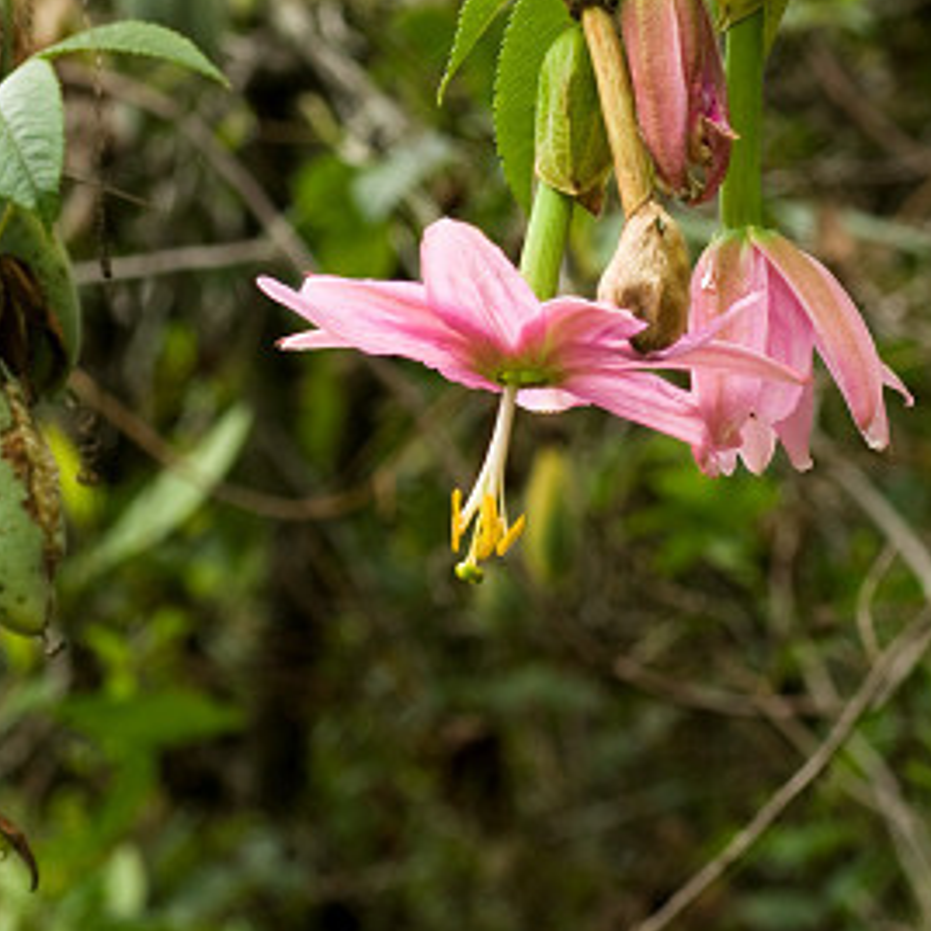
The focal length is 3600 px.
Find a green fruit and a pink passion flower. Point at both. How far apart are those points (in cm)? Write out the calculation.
Green fruit: at (1, 501), depth ~ 80.2 cm
Pink passion flower: at (512, 352), depth ~ 74.3 cm
Difference in the image plane ~ 11.5 cm
Depth difference = 80.2 - 74.3 = 5.9 cm
Straight-line distance = sqrt(difference in the image plane**2 + depth difference**2) = sqrt(11.5**2 + 5.9**2) = 12.9 cm
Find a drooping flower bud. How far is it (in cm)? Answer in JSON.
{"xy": [675, 81], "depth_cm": 74.2}
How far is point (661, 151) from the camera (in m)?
0.75
